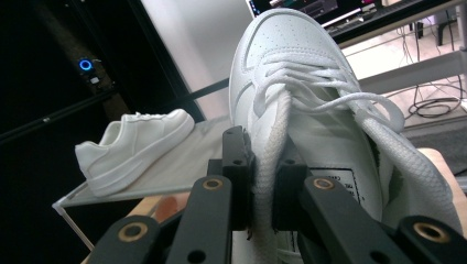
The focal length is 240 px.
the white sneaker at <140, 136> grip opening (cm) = 9.8
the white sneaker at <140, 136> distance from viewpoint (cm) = 45.6
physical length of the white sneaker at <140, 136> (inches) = 9.7
